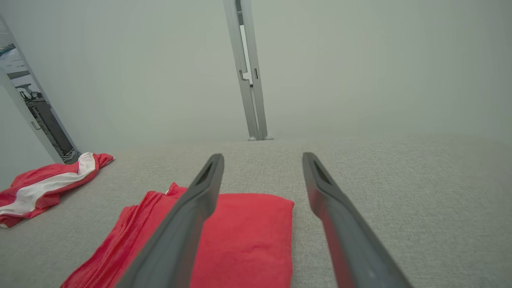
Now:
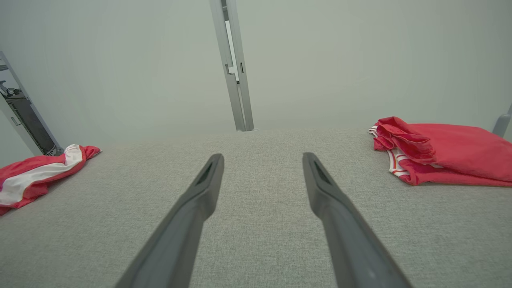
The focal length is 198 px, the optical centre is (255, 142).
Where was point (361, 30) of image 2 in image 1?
[383, 34]
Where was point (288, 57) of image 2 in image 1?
[304, 62]
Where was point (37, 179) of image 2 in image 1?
[49, 190]
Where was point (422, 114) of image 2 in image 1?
[449, 123]
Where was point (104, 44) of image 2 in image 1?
[120, 51]
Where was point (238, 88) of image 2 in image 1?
[252, 94]
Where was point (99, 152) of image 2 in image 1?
[112, 160]
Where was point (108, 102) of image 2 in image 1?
[123, 107]
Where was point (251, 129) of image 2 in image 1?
[264, 136]
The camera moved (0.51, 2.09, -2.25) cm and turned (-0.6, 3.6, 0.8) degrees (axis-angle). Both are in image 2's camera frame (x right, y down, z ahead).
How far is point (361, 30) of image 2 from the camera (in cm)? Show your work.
In image 1: (383, 34)
Lens distortion: small
Corrected for the turn = (383, 34) rotated by (0.6, -3.6, -0.8) degrees = (365, 34)
Disparity in x = 365 - 361 = 4 px, too small to triangulate
Estimated depth ≈ 61.8 cm
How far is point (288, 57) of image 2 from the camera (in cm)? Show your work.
In image 1: (304, 62)
Lens distortion: small
Corrected for the turn = (304, 62) rotated by (0.6, -3.6, -0.8) degrees = (290, 60)
Disparity in y = 60 - 57 = 3 px, too small to triangulate
Estimated depth ≈ 68.1 cm
